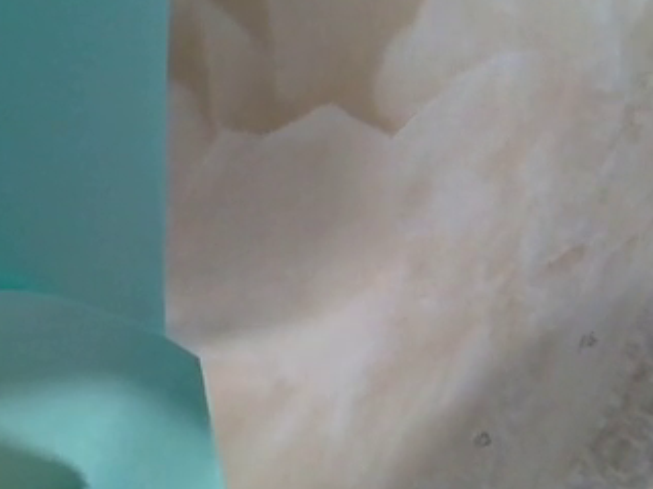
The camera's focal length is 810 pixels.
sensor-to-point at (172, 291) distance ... 9 cm
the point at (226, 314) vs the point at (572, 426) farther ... the point at (572, 426)
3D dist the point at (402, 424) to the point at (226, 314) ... 7 cm
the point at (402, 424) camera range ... 15 cm
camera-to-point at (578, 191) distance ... 18 cm
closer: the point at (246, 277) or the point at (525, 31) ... the point at (246, 277)
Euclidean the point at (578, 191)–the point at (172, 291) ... 11 cm
